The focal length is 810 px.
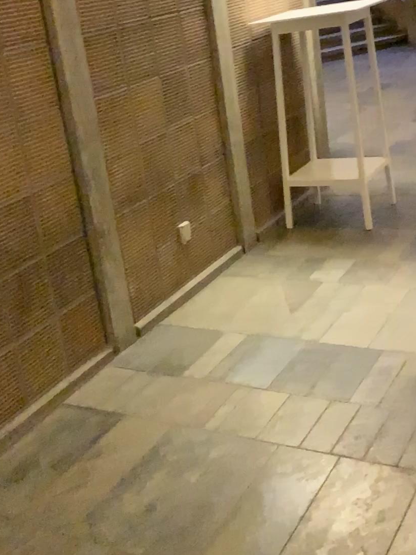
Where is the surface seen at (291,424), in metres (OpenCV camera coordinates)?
(0.27, 0.48, 2.75)

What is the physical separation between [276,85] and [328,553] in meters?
3.14

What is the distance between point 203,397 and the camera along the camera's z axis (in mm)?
3013

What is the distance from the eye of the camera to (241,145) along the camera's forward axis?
432 centimetres

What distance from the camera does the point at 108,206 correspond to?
11.0ft

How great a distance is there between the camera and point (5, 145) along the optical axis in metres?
2.82

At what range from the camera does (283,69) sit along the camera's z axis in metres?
4.84

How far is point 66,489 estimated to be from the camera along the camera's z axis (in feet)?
8.47

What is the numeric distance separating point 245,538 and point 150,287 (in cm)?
165

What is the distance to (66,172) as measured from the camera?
10.3ft

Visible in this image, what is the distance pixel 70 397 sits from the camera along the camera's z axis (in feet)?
10.3

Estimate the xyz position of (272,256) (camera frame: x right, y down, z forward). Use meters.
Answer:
(0.34, -0.11, 4.27)

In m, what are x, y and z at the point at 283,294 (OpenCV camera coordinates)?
(0.35, 0.08, 3.78)

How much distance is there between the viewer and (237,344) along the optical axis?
11.1ft
